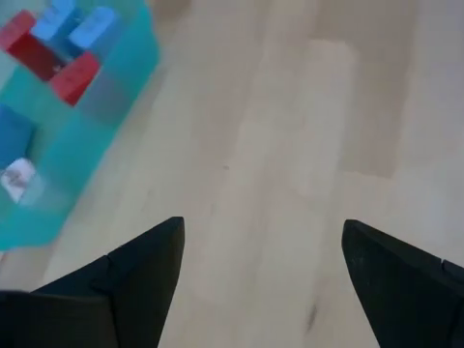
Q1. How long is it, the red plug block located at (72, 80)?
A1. approximately 0.047 m

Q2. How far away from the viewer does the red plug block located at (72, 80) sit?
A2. approximately 0.275 m

